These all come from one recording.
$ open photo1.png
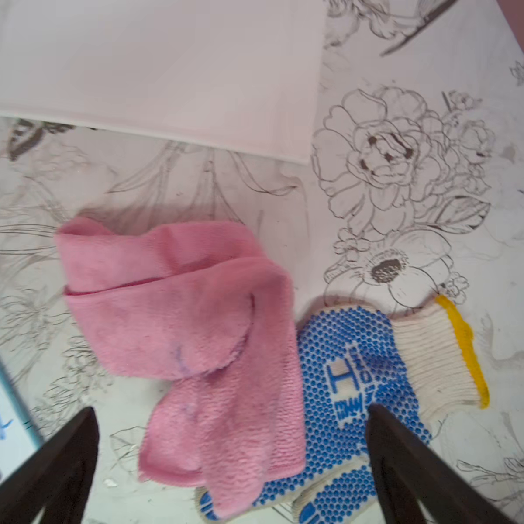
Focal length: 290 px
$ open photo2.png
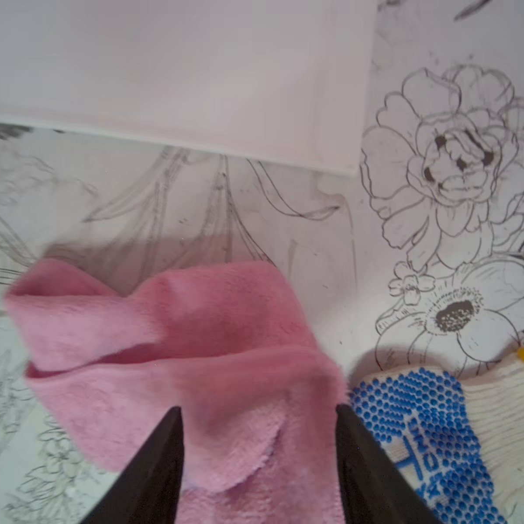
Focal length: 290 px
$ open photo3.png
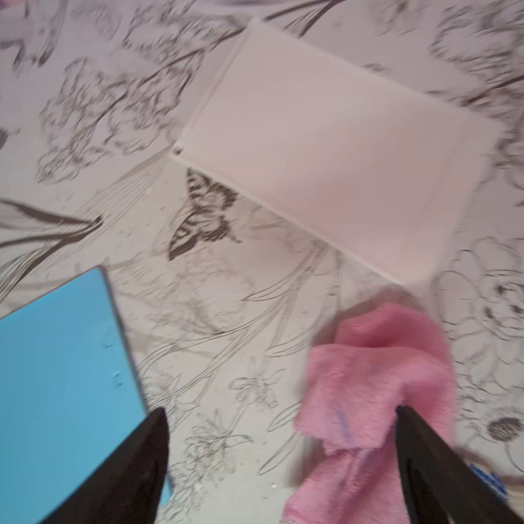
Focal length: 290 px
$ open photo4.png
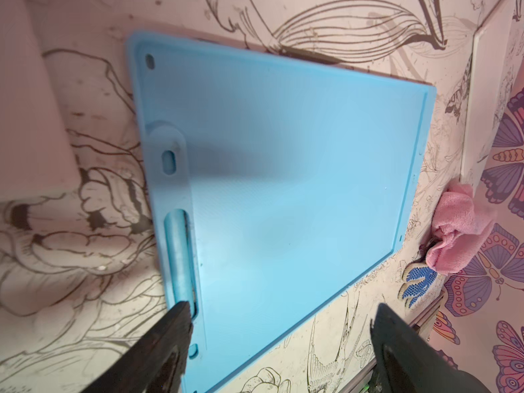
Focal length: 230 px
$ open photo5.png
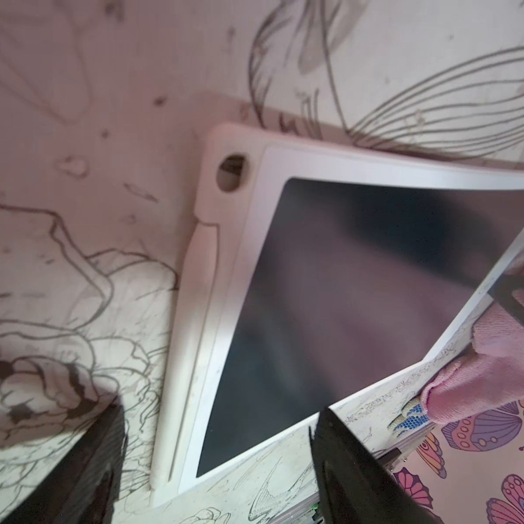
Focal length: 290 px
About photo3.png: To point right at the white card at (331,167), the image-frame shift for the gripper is up.
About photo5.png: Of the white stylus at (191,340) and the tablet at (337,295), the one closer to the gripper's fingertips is the white stylus.
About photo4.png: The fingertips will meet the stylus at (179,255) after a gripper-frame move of 2.0 in to the left, 0.4 in up and 0.9 in forward.
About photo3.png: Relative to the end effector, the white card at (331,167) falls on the right.
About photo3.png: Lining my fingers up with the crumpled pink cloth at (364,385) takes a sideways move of 2.0 in to the right.
